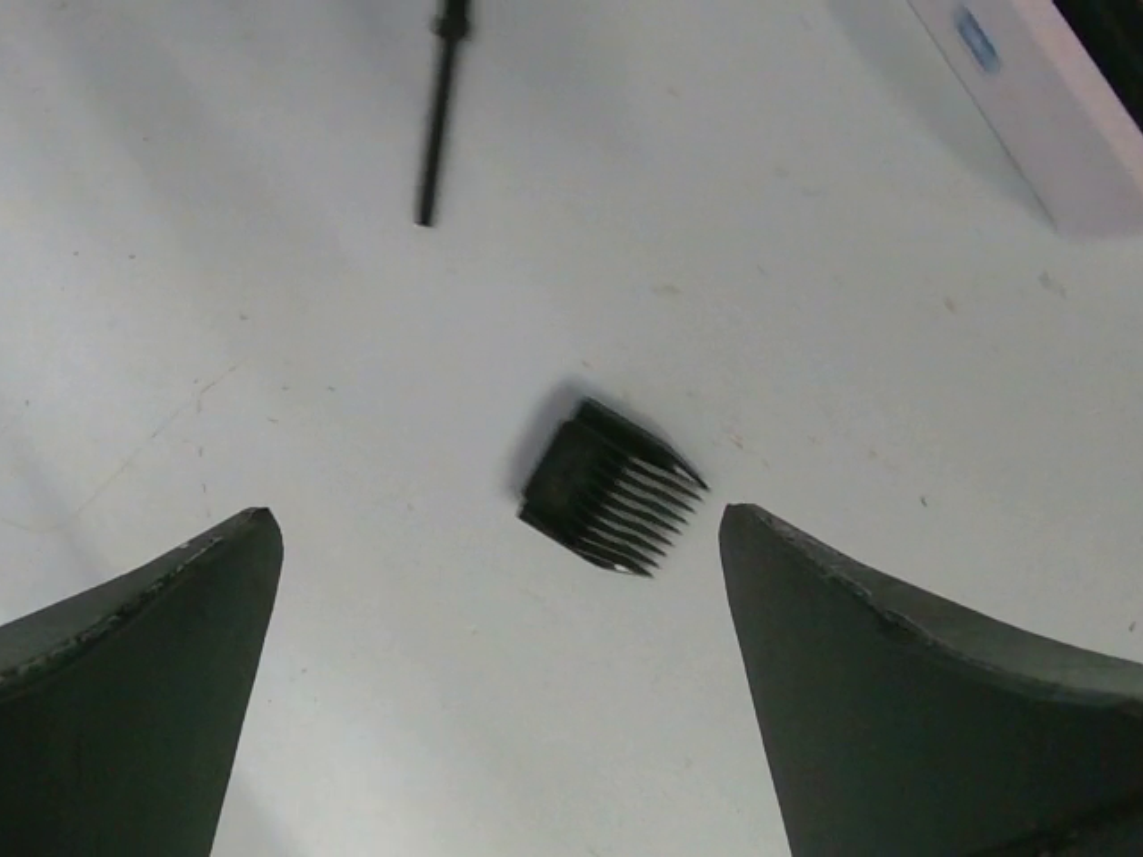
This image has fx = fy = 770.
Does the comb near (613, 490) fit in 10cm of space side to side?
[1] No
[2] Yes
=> 2
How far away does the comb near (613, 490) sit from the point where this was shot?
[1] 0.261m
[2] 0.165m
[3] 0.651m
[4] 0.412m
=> 1
